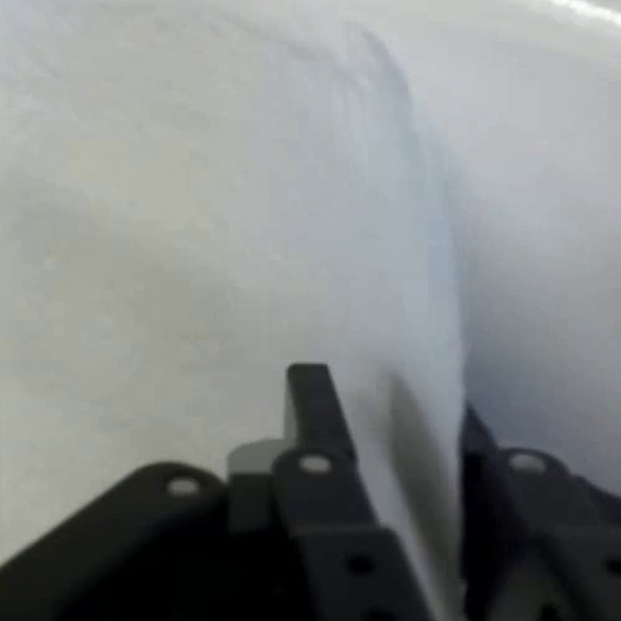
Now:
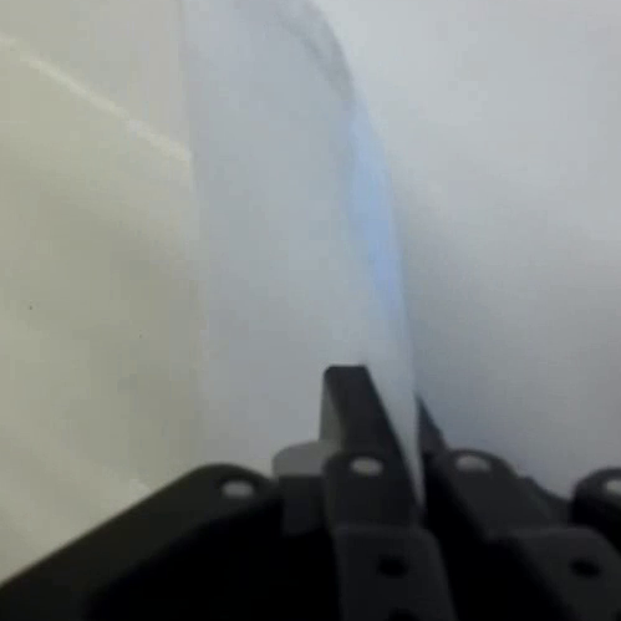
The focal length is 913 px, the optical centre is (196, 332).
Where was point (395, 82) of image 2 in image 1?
out of view
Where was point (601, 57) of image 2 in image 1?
out of view
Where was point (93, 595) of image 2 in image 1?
on the gripper
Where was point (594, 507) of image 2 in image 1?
on the gripper
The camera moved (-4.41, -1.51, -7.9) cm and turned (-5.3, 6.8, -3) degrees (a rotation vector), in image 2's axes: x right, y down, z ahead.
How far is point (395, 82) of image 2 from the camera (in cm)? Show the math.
Same point in image 1: out of view, so can't triangulate
Estimated depth ≈ 24.6 cm
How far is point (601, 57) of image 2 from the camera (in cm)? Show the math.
Same point in image 1: out of view, so can't triangulate
Estimated depth ≈ 21.9 cm
